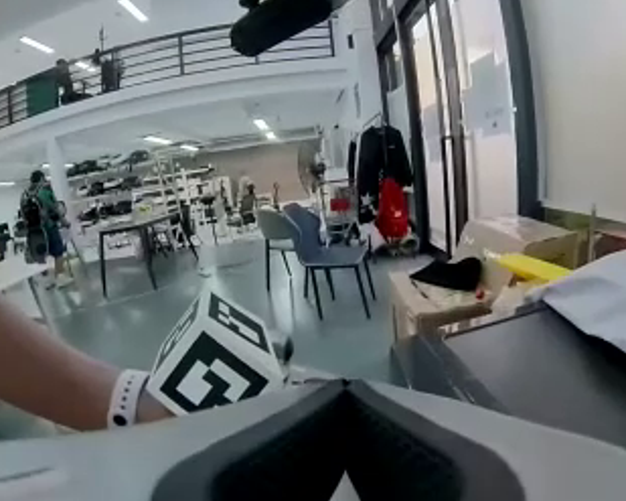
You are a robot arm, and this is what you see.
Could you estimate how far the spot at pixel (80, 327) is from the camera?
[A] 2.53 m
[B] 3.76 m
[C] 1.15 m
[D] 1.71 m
[A] 2.53 m
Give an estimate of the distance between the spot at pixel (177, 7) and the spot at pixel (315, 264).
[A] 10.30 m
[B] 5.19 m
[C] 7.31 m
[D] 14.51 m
[B] 5.19 m
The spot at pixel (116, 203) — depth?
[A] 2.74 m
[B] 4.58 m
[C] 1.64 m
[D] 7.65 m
[B] 4.58 m
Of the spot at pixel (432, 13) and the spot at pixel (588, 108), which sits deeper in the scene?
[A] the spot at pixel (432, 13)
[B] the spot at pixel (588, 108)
[A] the spot at pixel (432, 13)
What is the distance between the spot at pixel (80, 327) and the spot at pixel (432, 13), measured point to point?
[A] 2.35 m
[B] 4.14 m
[B] 4.14 m
